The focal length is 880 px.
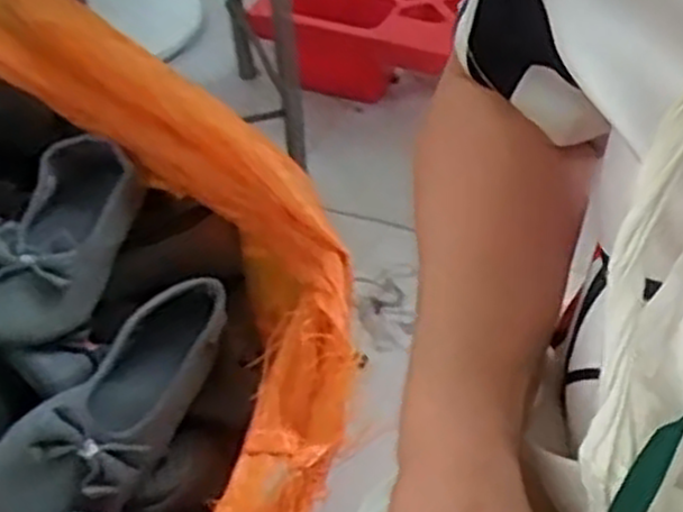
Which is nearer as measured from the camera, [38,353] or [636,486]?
[636,486]

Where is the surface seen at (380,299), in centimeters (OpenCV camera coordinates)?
(4.9, 5.3, 109.2)

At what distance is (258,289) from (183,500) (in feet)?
0.781

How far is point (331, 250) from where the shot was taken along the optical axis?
0.721 metres

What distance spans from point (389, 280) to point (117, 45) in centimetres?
42.8

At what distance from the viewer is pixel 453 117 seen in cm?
39.6

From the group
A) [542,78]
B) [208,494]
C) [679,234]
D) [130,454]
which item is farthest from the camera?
[208,494]

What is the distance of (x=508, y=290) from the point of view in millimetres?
347

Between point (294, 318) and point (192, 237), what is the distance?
22.2cm

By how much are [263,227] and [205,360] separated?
0.126 metres

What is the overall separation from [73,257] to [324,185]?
63.8 centimetres

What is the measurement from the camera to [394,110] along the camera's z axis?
1.431m

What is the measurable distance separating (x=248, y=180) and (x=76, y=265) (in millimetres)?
160

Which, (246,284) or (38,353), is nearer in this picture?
(38,353)

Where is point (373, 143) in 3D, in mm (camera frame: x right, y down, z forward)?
(53, -178, 1397)

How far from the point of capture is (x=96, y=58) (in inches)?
34.76

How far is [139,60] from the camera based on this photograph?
2.821ft

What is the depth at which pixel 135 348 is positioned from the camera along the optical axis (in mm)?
752

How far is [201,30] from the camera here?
1.599 m

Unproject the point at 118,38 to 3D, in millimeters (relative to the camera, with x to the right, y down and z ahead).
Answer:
(-207, -206, 874)

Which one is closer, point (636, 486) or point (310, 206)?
point (636, 486)

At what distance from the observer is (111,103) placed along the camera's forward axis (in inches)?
34.76

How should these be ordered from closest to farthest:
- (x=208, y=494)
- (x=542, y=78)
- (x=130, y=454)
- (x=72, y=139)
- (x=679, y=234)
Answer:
(x=679, y=234) < (x=542, y=78) < (x=130, y=454) < (x=208, y=494) < (x=72, y=139)
